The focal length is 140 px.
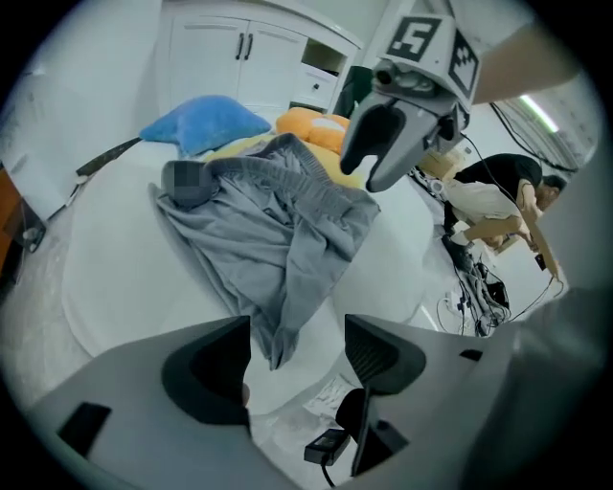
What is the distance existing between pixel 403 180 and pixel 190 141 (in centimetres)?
55.4

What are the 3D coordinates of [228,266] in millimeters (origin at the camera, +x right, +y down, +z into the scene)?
(-78, 22, 139)

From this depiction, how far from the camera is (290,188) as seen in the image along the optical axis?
0.18 metres

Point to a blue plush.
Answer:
[206, 122]

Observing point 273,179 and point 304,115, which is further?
point 304,115

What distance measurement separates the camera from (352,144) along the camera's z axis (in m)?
0.15

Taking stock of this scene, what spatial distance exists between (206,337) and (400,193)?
0.42 metres

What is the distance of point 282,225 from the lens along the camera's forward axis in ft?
0.53

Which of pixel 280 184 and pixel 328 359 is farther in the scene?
pixel 280 184

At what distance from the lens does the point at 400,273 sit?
21.1 cm

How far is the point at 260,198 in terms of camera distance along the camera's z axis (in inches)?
6.88

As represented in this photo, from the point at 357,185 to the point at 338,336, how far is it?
0.28 m

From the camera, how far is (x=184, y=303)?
0.353 feet

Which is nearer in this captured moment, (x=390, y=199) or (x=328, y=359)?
(x=328, y=359)

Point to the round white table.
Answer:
(115, 258)

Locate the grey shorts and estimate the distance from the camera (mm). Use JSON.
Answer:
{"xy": [278, 220], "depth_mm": 166}

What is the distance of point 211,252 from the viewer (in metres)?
0.14

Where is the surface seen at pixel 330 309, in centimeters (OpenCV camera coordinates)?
(3.2, 7.8, 16.5)

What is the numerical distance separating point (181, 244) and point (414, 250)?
36.7 centimetres

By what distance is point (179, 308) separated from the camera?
0.341ft
